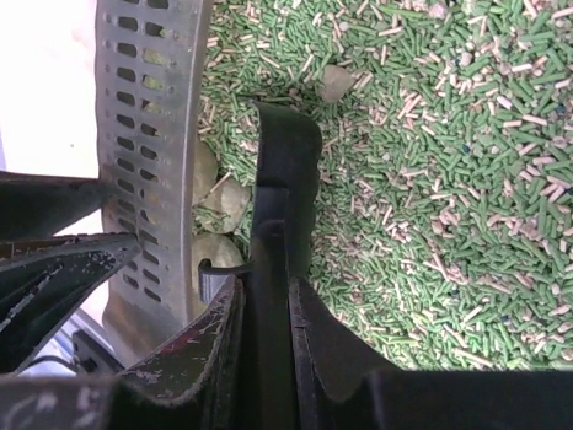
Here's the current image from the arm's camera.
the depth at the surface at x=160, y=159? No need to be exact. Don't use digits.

twenty centimetres

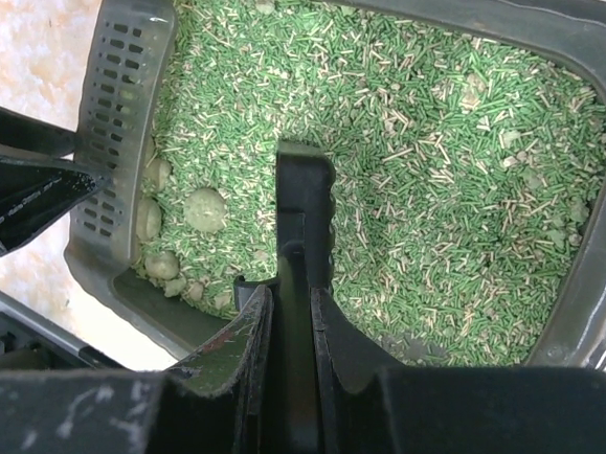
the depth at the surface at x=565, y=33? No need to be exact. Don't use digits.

thirteen centimetres

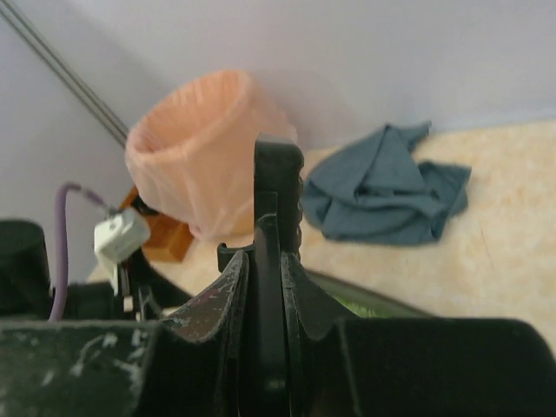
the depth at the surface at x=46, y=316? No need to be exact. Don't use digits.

thirty-one centimetres

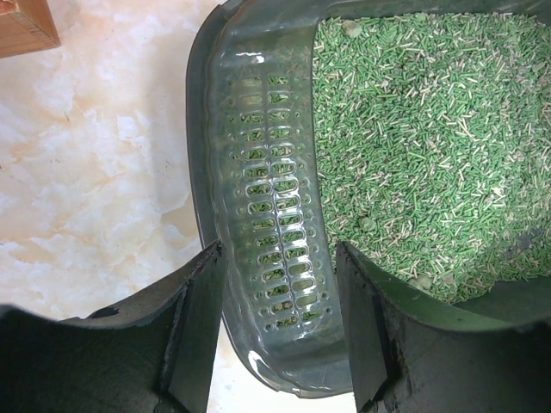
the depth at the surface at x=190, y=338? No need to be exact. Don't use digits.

nine centimetres

